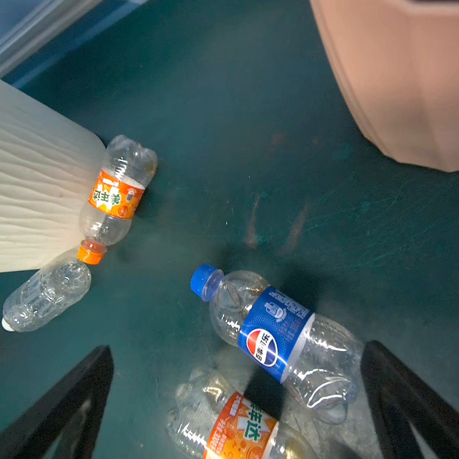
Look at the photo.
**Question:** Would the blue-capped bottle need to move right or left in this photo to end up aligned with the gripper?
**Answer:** Left.

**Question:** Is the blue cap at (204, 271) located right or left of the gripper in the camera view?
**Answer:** Left.

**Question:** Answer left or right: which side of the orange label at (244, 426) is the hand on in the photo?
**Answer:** Left.

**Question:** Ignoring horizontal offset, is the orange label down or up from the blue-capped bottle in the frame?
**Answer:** Down.

